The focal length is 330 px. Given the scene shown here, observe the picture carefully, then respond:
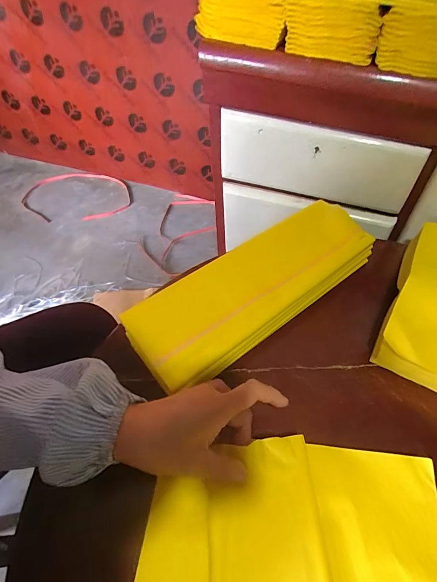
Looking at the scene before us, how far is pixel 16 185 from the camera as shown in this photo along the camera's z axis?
1.50 m

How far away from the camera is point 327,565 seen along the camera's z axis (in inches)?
10.54

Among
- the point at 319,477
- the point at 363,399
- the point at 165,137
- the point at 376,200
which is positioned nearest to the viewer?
the point at 319,477

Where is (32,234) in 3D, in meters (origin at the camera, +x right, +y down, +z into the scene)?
(-0.696, -0.215, 1.320)

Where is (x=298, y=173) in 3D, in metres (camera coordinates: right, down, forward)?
(0.146, -0.211, 0.578)

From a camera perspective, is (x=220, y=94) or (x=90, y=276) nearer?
(x=220, y=94)

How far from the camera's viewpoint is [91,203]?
1.38 metres

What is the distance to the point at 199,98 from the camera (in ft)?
3.52

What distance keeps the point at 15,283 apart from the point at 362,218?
1.12 metres

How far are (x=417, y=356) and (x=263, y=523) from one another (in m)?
0.24

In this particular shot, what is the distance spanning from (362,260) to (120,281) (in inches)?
35.11

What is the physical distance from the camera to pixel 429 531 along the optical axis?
27.6cm

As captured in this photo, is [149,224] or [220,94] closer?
[220,94]

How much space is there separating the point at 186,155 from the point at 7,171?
81.1 centimetres

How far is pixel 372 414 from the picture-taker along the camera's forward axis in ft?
1.22

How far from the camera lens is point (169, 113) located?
1.16m

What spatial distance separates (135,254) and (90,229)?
0.743 feet

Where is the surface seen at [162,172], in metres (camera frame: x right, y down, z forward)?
(-0.226, -0.495, 1.398)

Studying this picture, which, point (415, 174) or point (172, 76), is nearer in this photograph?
point (415, 174)

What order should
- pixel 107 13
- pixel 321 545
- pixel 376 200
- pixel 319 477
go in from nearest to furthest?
1. pixel 321 545
2. pixel 319 477
3. pixel 376 200
4. pixel 107 13

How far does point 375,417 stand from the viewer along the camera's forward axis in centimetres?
37.1

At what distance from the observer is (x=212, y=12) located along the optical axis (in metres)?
0.46

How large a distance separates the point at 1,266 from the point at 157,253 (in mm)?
572
